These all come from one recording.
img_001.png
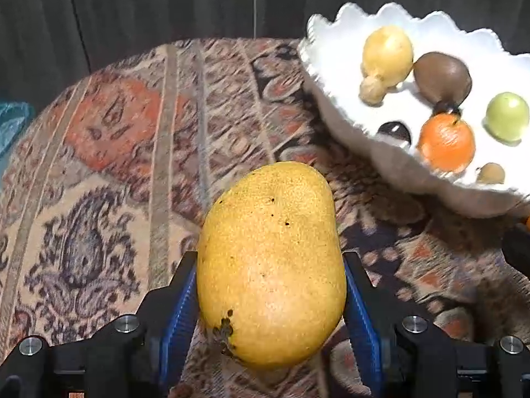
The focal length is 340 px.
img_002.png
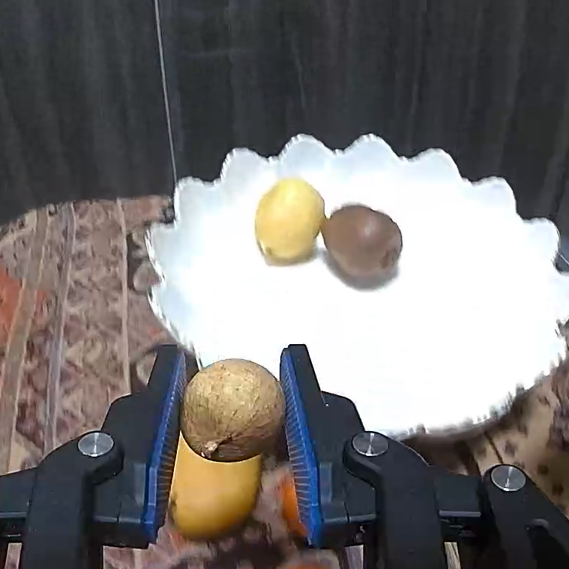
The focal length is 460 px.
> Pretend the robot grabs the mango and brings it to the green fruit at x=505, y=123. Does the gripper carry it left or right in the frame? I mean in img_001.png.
right
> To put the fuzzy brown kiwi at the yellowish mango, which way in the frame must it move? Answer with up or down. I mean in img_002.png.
down
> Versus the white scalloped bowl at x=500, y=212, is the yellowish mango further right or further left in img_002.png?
left
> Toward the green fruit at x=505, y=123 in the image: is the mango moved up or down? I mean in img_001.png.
up
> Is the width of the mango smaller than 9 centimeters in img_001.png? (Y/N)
Y
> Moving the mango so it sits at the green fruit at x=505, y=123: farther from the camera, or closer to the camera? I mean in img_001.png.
farther
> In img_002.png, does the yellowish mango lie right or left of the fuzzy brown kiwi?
left
